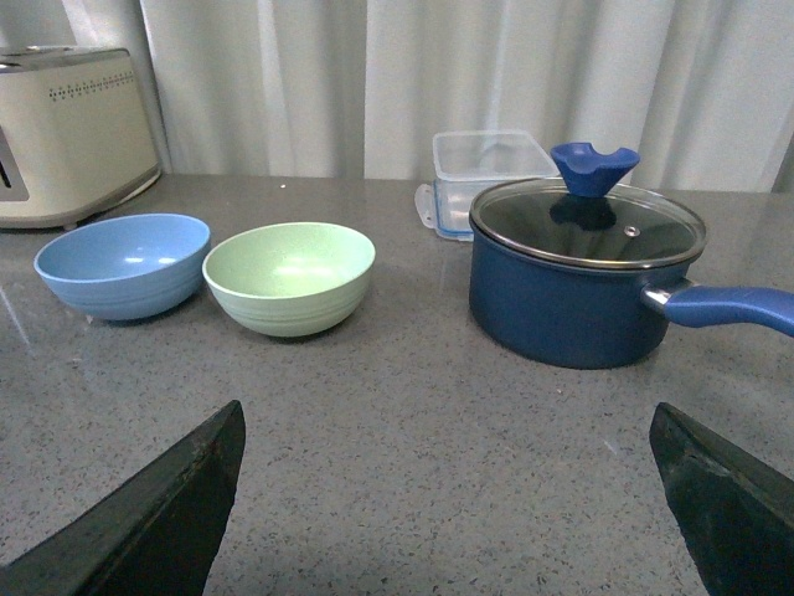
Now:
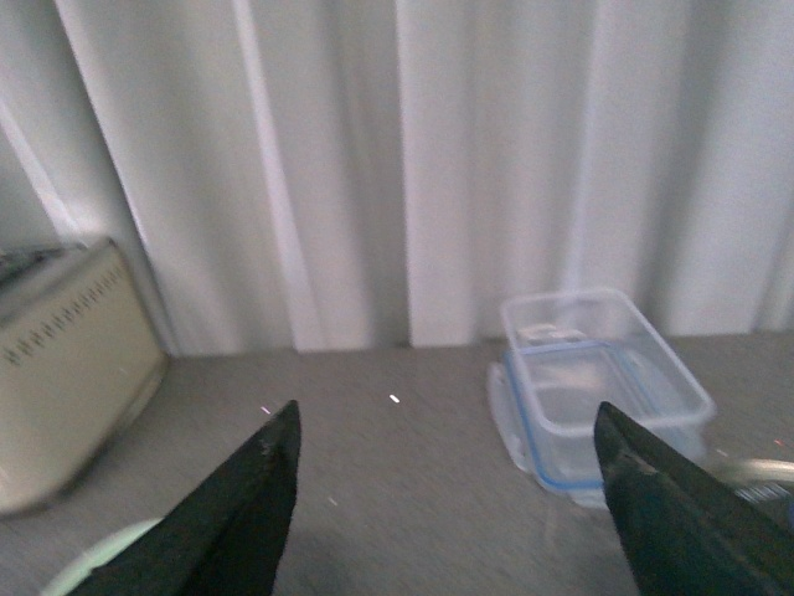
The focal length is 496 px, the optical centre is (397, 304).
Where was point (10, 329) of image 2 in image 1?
[51, 74]
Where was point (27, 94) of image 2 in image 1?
out of view
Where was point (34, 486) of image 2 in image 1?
[57, 207]
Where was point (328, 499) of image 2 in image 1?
hidden
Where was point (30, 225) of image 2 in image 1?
[56, 36]
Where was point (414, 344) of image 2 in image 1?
[366, 176]
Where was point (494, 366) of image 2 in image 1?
[423, 185]
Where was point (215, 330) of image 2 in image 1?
[203, 150]
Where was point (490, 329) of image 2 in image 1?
[428, 170]
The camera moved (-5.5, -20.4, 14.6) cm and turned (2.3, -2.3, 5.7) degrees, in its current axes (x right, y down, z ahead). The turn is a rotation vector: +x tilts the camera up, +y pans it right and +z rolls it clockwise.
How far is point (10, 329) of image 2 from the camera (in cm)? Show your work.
Match in image 1: (51, 74)
Lens distortion: small
With the camera's turn undone = (51, 74) rotated by (-2.3, 2.3, -5.7) degrees = (66, 136)
Disparity in y = 136 - 329 = -193 px
Pixels from centre = 136 - 304 = -168 px
Depth = (focal length * move down - pixels from centre * move ahead) / disparity = (496 * (-20.4) - (-168) * 14.6) / (-193) = (-10118.4 - (-2452.8)) / (-193) = -7665.6 / (-193) = 39.7 cm
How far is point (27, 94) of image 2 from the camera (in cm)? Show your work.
Match in image 1: out of view, so can't triangulate
Depth: about 45.9 cm
